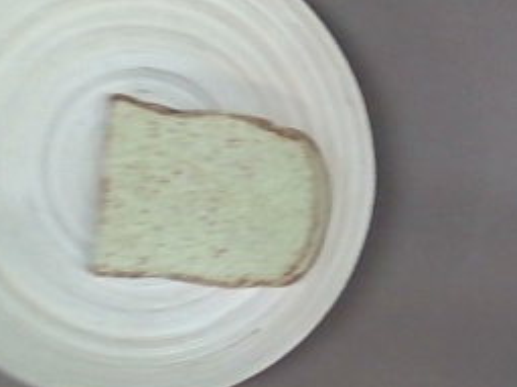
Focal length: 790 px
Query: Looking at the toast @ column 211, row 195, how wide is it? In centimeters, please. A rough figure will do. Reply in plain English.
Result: Side to side, the width of the toast @ column 211, row 195 is about 15cm.
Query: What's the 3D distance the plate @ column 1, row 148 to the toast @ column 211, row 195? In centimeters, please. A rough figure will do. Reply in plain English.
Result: Between the plate @ column 1, row 148 and the toast @ column 211, row 195, the distance is 14cm.
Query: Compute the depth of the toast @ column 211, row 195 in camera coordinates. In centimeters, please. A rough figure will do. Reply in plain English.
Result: The z-distance from the camera to the toast @ column 211, row 195 is 50cm.
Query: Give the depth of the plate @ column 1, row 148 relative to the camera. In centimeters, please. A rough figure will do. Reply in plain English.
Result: The plate @ column 1, row 148 lies at roughly 50cm from the camera.
